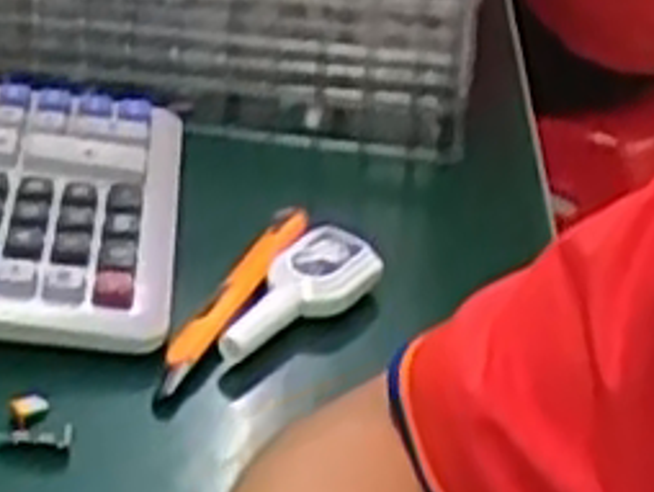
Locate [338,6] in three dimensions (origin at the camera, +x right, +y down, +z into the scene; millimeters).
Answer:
(6, -118, 718)

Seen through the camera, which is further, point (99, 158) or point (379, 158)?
point (379, 158)

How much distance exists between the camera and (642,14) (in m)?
1.21

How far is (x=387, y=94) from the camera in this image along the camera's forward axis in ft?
2.43

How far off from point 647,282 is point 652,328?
0.038 feet

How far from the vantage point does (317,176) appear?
739mm

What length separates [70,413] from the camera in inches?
22.45

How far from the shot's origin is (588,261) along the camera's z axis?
0.37m

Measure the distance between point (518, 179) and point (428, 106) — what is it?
0.07m

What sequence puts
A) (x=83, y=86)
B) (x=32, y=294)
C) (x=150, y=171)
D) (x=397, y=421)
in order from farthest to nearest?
(x=83, y=86) > (x=150, y=171) > (x=32, y=294) > (x=397, y=421)

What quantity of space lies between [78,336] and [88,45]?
0.644 feet

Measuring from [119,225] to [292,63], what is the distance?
15.3cm

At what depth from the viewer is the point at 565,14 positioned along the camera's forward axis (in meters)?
1.14

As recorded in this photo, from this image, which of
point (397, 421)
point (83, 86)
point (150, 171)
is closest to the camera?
point (397, 421)

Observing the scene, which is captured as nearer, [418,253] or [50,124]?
[50,124]

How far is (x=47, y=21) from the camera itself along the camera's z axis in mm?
718

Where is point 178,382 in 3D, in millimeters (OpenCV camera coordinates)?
(-60, 55, 587)

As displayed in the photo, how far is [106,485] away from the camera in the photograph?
54.5 cm

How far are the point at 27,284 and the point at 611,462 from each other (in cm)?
29.7

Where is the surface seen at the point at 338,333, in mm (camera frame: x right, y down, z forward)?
(5, 37, 629)

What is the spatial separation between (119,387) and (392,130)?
0.23m

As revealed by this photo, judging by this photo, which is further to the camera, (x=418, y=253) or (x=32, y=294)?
(x=418, y=253)

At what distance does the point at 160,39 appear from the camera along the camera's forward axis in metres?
0.73
